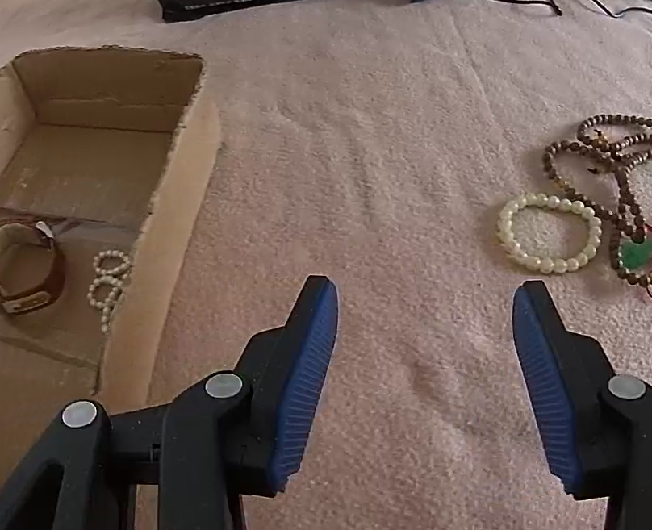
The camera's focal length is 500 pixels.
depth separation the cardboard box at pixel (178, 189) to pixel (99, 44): 0.150 m.
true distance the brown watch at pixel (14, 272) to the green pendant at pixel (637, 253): 0.358 m.
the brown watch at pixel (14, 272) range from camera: 0.253 m.
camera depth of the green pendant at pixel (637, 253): 0.243 m.
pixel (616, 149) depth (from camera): 0.277 m.
